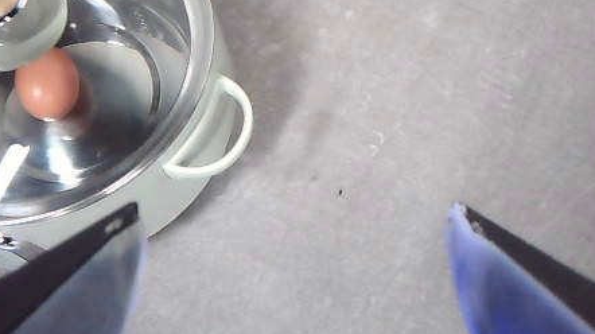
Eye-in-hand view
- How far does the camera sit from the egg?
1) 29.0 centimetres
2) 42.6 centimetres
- 2)
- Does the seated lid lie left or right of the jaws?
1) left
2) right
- 1)
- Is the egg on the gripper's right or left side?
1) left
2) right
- 1)
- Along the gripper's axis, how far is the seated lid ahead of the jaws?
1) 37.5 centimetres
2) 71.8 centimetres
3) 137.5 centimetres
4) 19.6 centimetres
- 1)
